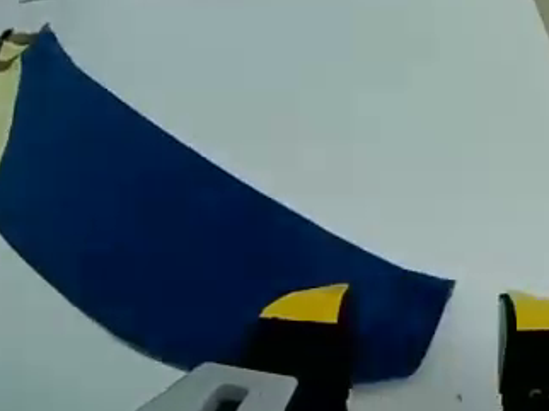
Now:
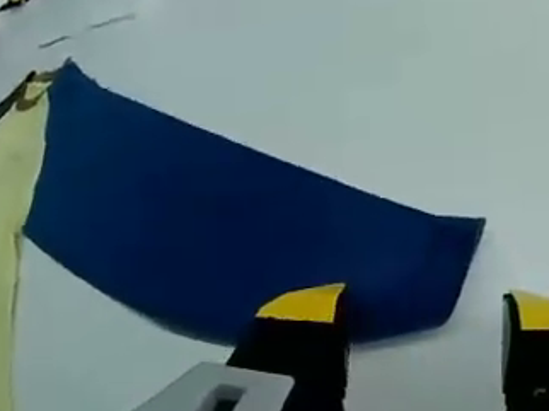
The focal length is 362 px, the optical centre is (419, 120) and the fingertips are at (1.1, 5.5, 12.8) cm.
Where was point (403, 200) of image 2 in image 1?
[375, 250]
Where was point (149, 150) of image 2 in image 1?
[119, 149]
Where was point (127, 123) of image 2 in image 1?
[98, 112]
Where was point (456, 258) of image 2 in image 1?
[425, 309]
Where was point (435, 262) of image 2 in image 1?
[406, 316]
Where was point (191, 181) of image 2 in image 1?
[160, 192]
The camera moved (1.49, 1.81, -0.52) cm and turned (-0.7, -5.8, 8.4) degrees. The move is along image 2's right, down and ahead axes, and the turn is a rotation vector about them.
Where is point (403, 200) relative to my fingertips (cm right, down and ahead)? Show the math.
Match in image 1: (375, 250)
Lens distortion: too large to triangulate
Depth ≈ 15.7 cm
Right of the camera = (x - centre x) * depth / focal length = (403 - 419) * 15.7 / 362 = -0.7 cm
Down from the camera = (y - centre y) * depth / focal length = (200 - 120) * 15.7 / 362 = 3.5 cm
From the fingertips = (right, down, depth) - fingertips = (-0.7, 3.5, 15.7) - (1.1, 5.5, 12.8) = (-1.8, -2.0, 2.9) cm
Between the fingers? no
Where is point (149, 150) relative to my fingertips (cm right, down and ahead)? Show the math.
Match in image 1: (119, 149)
Lens distortion: too large to triangulate
Depth ≈ 17.2 cm
Right of the camera ≈ -16.2 cm
Down from the camera ≈ 1.8 cm
From the fingertips = (right, down, depth) - fingertips = (-16.2, 1.8, 17.2) - (1.1, 5.5, 12.8) = (-17.3, -3.7, 4.4) cm
Between the fingers? no
